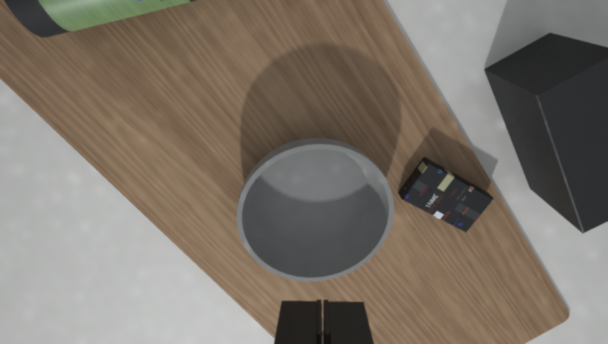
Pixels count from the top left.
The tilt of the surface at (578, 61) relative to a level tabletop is 90°.
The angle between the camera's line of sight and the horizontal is 65°.
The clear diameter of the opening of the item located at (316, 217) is 4.0in.
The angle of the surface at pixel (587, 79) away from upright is 90°.
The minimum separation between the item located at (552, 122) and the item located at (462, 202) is 1.2in.
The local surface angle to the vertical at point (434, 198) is 90°.
